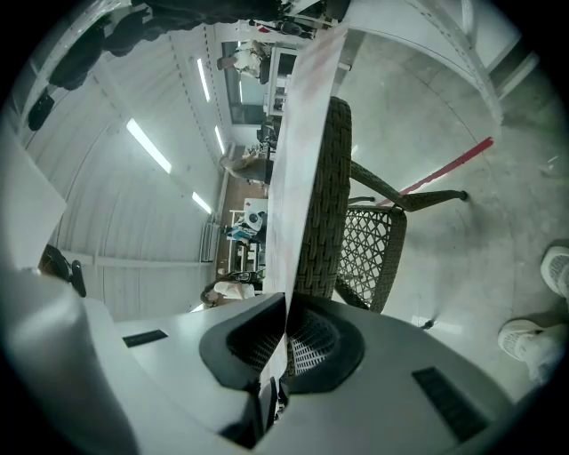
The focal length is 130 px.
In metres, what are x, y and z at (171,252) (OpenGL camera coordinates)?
(-2.828, -0.618, -2.812)

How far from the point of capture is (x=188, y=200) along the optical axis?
3591mm

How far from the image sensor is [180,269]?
125.61 inches

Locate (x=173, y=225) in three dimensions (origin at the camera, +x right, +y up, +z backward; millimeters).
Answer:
(-2811, 89, -2922)

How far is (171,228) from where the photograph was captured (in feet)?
9.274

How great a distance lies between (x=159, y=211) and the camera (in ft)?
7.738

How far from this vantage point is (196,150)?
3540 mm

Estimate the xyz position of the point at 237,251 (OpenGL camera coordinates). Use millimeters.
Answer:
(-1857, -947, -5439)

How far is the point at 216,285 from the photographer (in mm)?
1638

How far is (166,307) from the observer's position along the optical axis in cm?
235.6

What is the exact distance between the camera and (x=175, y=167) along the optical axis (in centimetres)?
272.7

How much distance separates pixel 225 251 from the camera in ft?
17.731

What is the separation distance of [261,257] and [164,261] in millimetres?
3525
